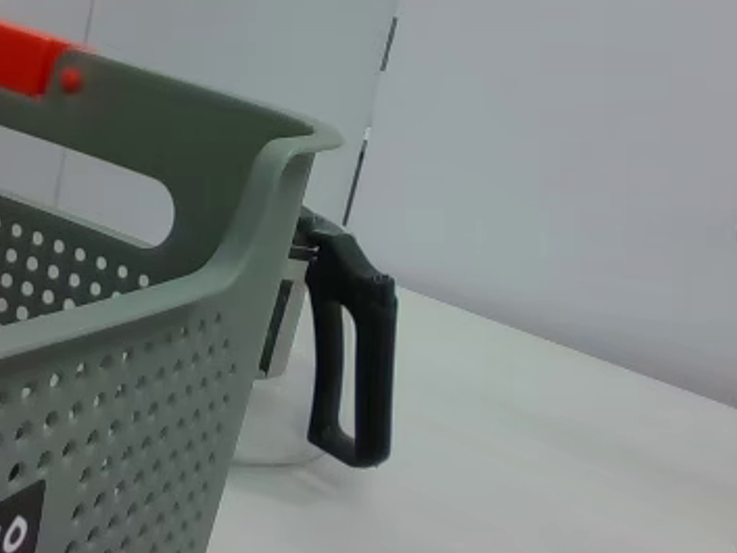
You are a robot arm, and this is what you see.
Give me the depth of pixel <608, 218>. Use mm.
The depth of pixel <608, 218> is 974 mm.
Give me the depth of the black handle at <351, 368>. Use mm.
The depth of the black handle at <351, 368> is 663 mm.
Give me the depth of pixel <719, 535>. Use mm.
The depth of pixel <719, 535> is 693 mm.
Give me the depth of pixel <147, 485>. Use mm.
The depth of pixel <147, 485> is 353 mm.
